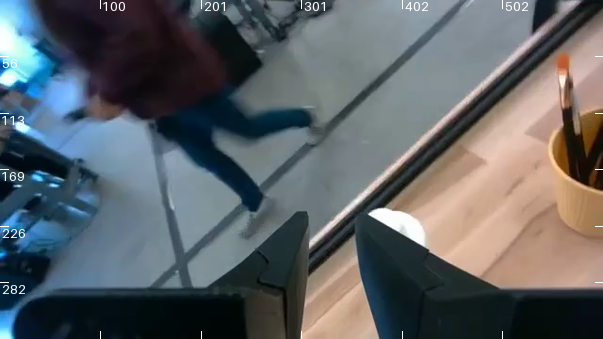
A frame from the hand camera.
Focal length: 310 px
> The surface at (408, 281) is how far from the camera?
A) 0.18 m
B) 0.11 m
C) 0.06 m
C) 0.06 m
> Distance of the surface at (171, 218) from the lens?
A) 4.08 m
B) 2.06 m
B) 2.06 m
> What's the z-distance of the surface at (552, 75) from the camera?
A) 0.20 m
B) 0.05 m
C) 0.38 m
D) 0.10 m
C) 0.38 m
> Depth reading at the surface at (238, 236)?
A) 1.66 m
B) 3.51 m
A) 1.66 m
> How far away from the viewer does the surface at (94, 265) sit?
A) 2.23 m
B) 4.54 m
A) 2.23 m
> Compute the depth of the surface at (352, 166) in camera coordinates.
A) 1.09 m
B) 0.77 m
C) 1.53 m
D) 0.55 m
C) 1.53 m
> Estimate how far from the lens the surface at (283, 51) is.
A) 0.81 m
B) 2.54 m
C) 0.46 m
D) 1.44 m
B) 2.54 m
